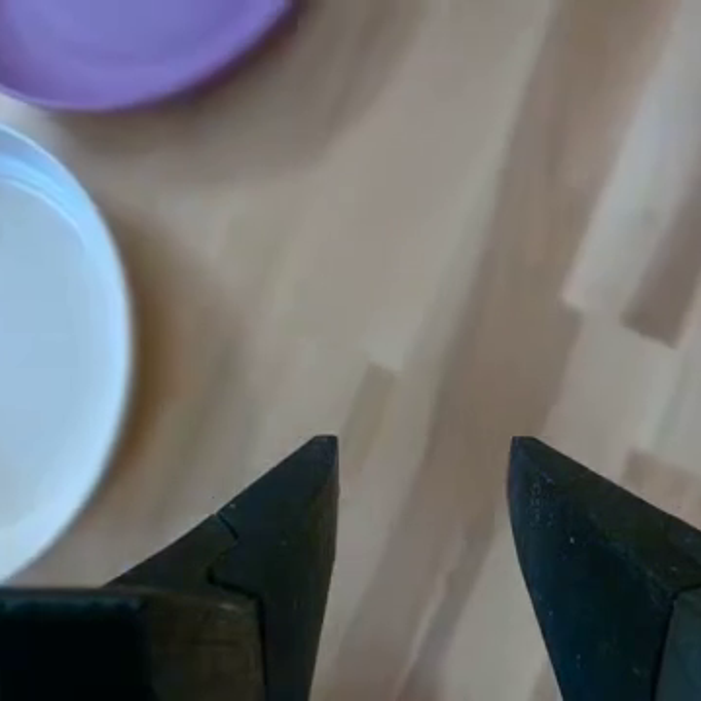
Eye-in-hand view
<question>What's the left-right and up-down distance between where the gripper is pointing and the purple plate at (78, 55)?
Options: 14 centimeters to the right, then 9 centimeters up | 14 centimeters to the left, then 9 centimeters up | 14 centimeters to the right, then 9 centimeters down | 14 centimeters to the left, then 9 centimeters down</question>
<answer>14 centimeters to the left, then 9 centimeters up</answer>
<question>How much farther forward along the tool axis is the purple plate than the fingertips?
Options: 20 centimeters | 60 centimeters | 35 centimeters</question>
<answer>20 centimeters</answer>
